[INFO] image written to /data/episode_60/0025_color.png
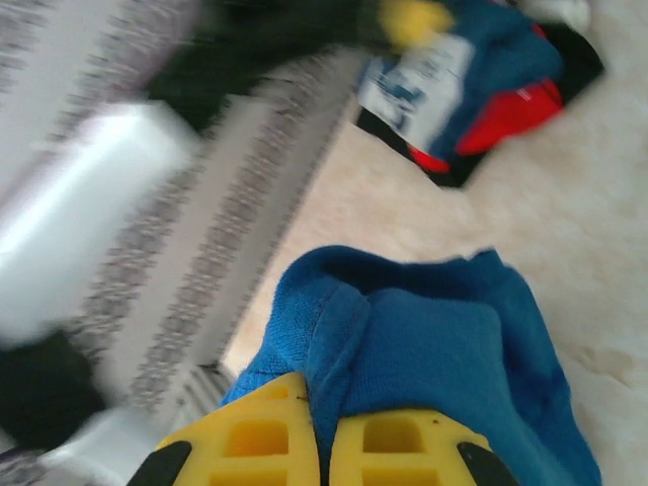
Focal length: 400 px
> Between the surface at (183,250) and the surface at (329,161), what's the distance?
Approximately 30.2 cm.
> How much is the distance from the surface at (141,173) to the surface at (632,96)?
Approximately 48.3 cm.
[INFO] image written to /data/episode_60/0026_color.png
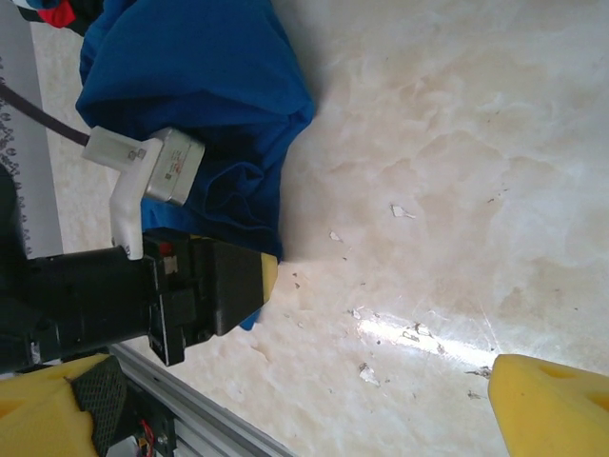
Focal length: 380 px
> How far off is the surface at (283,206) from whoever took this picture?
Approximately 28.5 cm.
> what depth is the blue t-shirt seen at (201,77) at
Approximately 21.0 cm.
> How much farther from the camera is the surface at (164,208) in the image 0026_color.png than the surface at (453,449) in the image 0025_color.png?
20.7 cm.
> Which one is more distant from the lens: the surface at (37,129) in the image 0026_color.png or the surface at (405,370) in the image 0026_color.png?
The surface at (37,129) in the image 0026_color.png.
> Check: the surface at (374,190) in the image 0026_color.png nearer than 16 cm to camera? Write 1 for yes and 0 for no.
0
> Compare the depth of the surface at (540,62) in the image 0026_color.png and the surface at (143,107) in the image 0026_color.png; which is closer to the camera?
The surface at (540,62) in the image 0026_color.png.
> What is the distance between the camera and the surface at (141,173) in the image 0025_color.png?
Approximately 27.0 cm.
